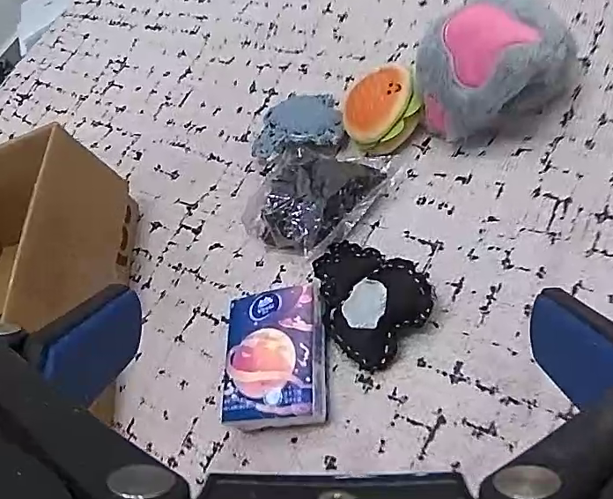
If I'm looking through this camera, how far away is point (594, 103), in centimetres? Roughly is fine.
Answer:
I'd say 36 centimetres.
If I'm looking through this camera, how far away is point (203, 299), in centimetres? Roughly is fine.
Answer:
About 40 centimetres.
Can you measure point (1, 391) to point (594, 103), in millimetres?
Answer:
Roughly 367 millimetres in a straight line.
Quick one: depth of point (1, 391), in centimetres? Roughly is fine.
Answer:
Point (1, 391) sits about 8 centimetres away.
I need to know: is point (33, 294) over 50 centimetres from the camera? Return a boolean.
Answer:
false
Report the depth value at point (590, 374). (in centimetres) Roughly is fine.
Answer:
About 11 centimetres.
